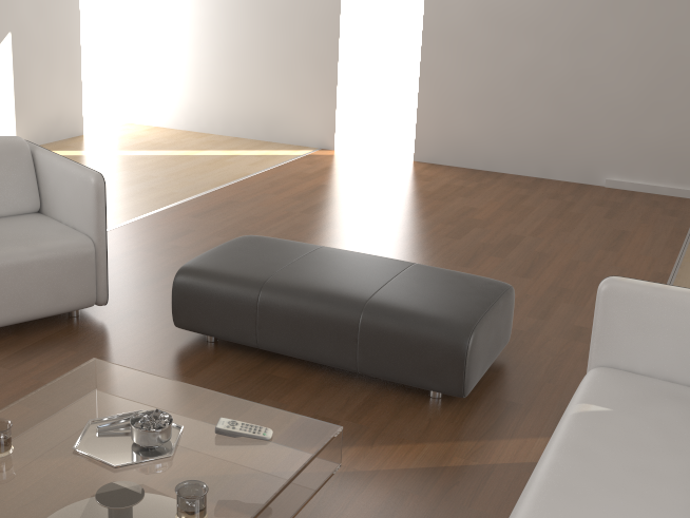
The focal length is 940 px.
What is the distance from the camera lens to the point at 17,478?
235 cm

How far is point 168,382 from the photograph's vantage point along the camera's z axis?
291 centimetres

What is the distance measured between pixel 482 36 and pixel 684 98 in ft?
4.93

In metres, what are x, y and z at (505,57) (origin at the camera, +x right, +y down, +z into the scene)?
(1.21, -1.52, 7.06)

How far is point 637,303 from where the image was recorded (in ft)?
9.61

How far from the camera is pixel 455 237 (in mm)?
5586

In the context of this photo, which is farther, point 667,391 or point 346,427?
point 346,427

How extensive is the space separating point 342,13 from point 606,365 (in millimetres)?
5132

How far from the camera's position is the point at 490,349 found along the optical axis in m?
3.65

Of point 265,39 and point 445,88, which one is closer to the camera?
point 445,88

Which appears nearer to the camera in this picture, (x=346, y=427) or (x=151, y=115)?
(x=346, y=427)

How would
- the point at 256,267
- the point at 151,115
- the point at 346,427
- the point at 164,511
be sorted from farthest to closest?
the point at 151,115 > the point at 256,267 > the point at 346,427 > the point at 164,511

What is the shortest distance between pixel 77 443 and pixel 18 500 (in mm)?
279

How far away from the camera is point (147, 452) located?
250 cm

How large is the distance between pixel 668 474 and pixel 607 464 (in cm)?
15

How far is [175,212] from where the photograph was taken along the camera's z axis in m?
5.82

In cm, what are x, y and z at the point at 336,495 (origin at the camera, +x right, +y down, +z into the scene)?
(-3, 72, 292)

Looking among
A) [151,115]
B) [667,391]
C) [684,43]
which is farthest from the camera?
[151,115]

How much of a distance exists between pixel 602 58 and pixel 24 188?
4303mm

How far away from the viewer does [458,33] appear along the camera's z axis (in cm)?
715

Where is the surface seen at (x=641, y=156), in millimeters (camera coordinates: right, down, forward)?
(2130, -740, 6853)

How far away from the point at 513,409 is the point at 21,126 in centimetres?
522

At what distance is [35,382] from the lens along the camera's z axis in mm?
3509
